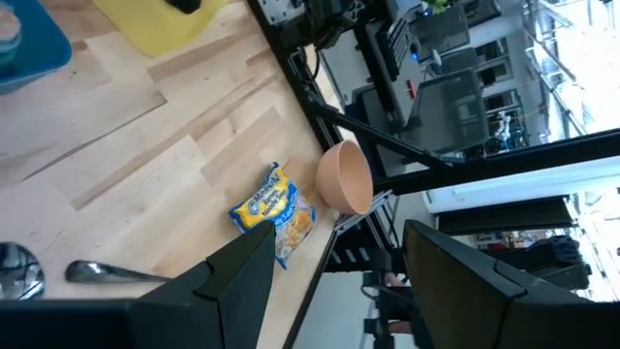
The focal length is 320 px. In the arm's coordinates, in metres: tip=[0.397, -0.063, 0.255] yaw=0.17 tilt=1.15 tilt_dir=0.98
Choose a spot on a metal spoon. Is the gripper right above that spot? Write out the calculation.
Metal spoon: pixel (87, 271)
Spot straight below the gripper: (44, 270)
Offset right in the image ≈ 0.029 m
Offset up in the image ≈ 0.000 m
Image right, in the arm's axes = (cos(yaw), sin(yaw)) = (cos(0.17), sin(0.17)) = (0.986, 0.169)
Image up, in the arm's axes = (-sin(yaw), cos(yaw)) = (-0.169, 0.986)
Move = offset right × image right + offset up × image up = 0.029 × (0.986, 0.169) + 0.000 × (-0.169, 0.986) = (0.029, 0.005) m
Goal = tip + move = (0.397, -0.063) + (0.029, 0.005) = (0.426, -0.058) m
Distance to move = √(0.029² + 0.005²) = 0.029 m
Lined up (within 0.02 m)? 0.029 ≥ 0.02, so no
